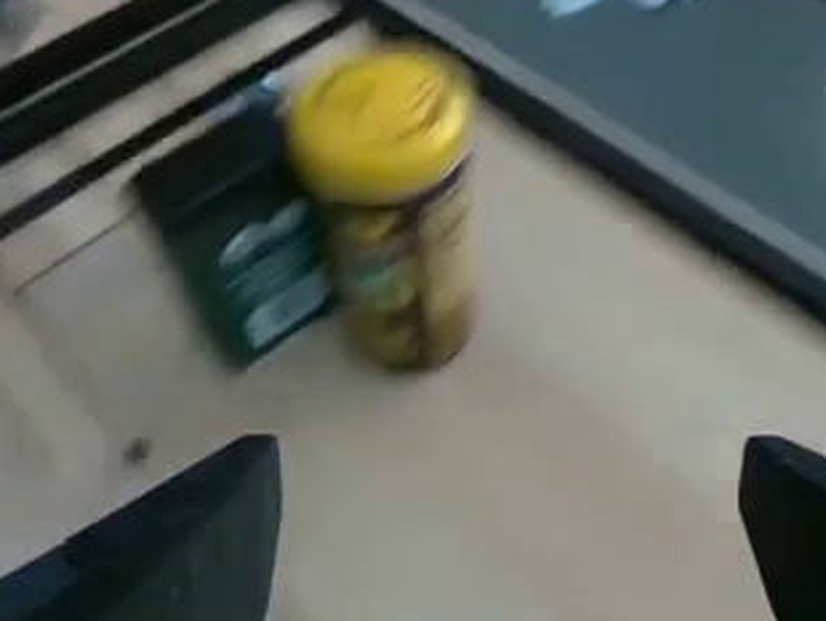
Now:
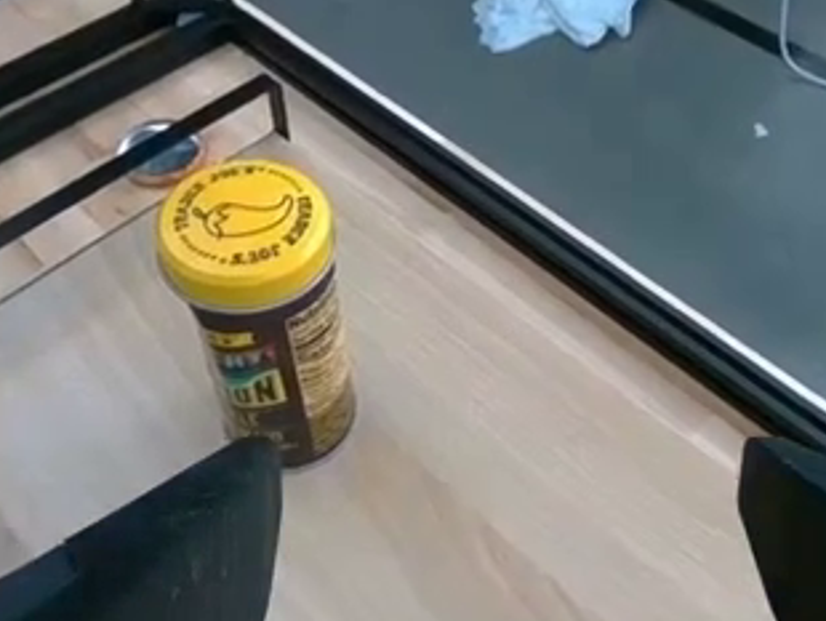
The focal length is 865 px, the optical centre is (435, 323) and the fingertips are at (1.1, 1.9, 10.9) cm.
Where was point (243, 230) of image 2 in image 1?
[381, 116]
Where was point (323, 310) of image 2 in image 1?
[455, 201]
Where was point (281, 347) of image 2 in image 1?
[413, 241]
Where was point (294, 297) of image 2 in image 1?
[430, 185]
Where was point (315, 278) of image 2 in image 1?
[450, 166]
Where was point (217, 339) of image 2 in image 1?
[353, 232]
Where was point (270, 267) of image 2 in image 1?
[407, 154]
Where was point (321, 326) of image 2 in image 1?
[452, 218]
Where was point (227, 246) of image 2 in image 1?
[365, 133]
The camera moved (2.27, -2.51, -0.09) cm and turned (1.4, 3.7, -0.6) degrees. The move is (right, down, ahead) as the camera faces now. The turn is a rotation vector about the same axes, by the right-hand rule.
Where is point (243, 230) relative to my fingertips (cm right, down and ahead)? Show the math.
Match in image 1: (381, 116)
Lens distortion: small
With the camera's turn undone = (381, 116) rotated by (-1.4, -3.7, 0.6) degrees = (327, 136)
Parallax in y = 136 - 230 = -94 px
Pixels from centre = 136 - 323 = -187 px
Depth = (focal length × move down - pixels from centre × move ahead) / parallax = (865 × (-2.51) - (-187) × (-0.09)) / (-94) = (-2171.15 - 16.83) / (-94) = -2187.98 / (-94) = 23.3 cm
Right of the camera = (x - centre x) × depth / focal length = (243 - 435) × 23.3 / 865 = -5.2 cm
Down from the camera = (y - centre y) × depth / focal length = (230 - 323) × 23.3 / 865 = -2.5 cm
Offset = (right, down, depth) - fingertips = (-5.2, -2.5, 23.3) - (1.1, 1.9, 10.9) = (-6.3, -4.4, 12.4) cm
Is that point where the fingertips would close? no
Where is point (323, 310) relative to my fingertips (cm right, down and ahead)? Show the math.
Match in image 1: (455, 201)
Lens distortion: small
With the camera's turn undone = (455, 201) rotated by (-1.4, -3.7, 0.6) degrees = (400, 222)
Parallax in y = 222 - 310 = -88 px
Pixels from centre = 222 - 323 = -101 px
Depth = (focal length × move down - pixels from centre × move ahead) / parallax = (865 × (-2.51) - (-101) × (-0.09)) / (-88) = (-2171.15 - 9.09) / (-88) = -2180.24 / (-88) = 24.8 cm
Right of the camera = (x - centre x) × depth / focal length = (323 - 435) × 24.8 / 865 = -3.2 cm
Down from the camera = (y - centre y) × depth / focal length = (310 - 323) × 24.8 / 865 = -0.4 cm
Offset = (right, down, depth) - fingertips = (-3.2, -0.4, 24.8) - (1.1, 1.9, 10.9) = (-4.3, -2.3, 13.9) cm
Is that point where the fingertips would close? no
